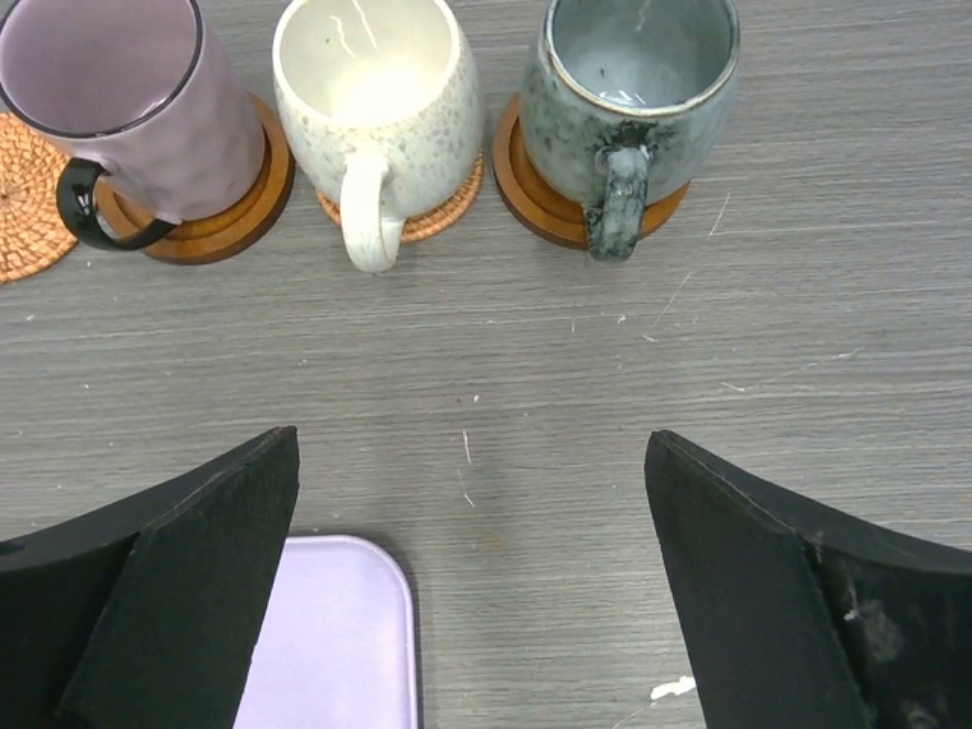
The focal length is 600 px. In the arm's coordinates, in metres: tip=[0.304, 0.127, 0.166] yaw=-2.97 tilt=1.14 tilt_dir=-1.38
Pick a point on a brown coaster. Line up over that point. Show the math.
Brown coaster: pixel (535, 204)
Spot straight below the gripper: (489, 486)
Offset right in the picture ≈ 0.025 m
Offset up in the picture ≈ 0.146 m
Picture right, in the arm's axes = (cos(yaw), sin(yaw)) = (cos(-2.97), sin(-2.97)) = (-0.985, -0.171)
Picture up, in the arm's axes = (-sin(yaw), cos(yaw)) = (0.171, -0.985)
Move = offset right × picture right + offset up × picture up = 0.025 × (-0.985, -0.171) + 0.146 × (0.171, -0.985) = (0.000, -0.148) m
Goal = tip + move = (0.304, 0.127) + (0.000, -0.148) = (0.304, -0.021) m
Length of the move = √(0.000² + (-0.148)²) = 0.148 m
Lined up already (within 0.02 m)? 0.148 ≥ 0.02, so no
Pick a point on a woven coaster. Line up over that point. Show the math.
Woven coaster: pixel (35, 239)
Spot straight below the gripper: (489, 486)
Offset right in the picture ≈ -0.253 m
Offset up in the picture ≈ 0.135 m
Picture right, in the arm's axes = (cos(yaw), sin(yaw)) = (cos(-2.97), sin(-2.97)) = (-0.985, -0.171)
Picture up, in the arm's axes = (-sin(yaw), cos(yaw)) = (0.171, -0.985)
Move = offset right × picture right + offset up × picture up = -0.253 × (-0.985, -0.171) + 0.135 × (0.171, -0.985) = (0.272, -0.090) m
Goal = tip + move = (0.304, 0.127) + (0.272, -0.090) = (0.576, 0.037) m
Length of the move = √(0.272² + (-0.090)²) = 0.287 m
Lined up already (within 0.02 m)? 0.287 ≥ 0.02, so no
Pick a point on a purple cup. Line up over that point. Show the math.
Purple cup: pixel (129, 84)
Spot straight below the gripper: (489, 486)
Offset right in the picture ≈ -0.179 m
Offset up in the picture ≈ 0.196 m
Picture right, in the arm's axes = (cos(yaw), sin(yaw)) = (cos(-2.97), sin(-2.97)) = (-0.985, -0.171)
Picture up, in the arm's axes = (-sin(yaw), cos(yaw)) = (0.171, -0.985)
Move = offset right × picture right + offset up × picture up = -0.179 × (-0.985, -0.171) + 0.196 × (0.171, -0.985) = (0.210, -0.162) m
Goal = tip + move = (0.304, 0.127) + (0.210, -0.162) = (0.514, -0.035) m
Length of the move = √(0.210² + (-0.162)²) = 0.265 m
Lined up already (within 0.02 m)? 0.265 ≥ 0.02, so no
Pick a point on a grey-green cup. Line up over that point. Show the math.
Grey-green cup: pixel (629, 82)
Spot straight below the gripper: (489, 486)
Offset right in the picture ≈ 0.074 m
Offset up in the picture ≈ 0.196 m
Picture right, in the arm's axes = (cos(yaw), sin(yaw)) = (cos(-2.97), sin(-2.97)) = (-0.985, -0.171)
Picture up, in the arm's axes = (-sin(yaw), cos(yaw)) = (0.171, -0.985)
Move = offset right × picture right + offset up × picture up = 0.074 × (-0.985, -0.171) + 0.196 × (0.171, -0.985) = (-0.039, -0.206) m
Goal = tip + move = (0.304, 0.127) + (-0.039, -0.206) = (0.265, -0.079) m
Length of the move = √((-0.039)² + (-0.206)²) = 0.210 m
Lined up already (within 0.02 m)? 0.210 ≥ 0.02, so no
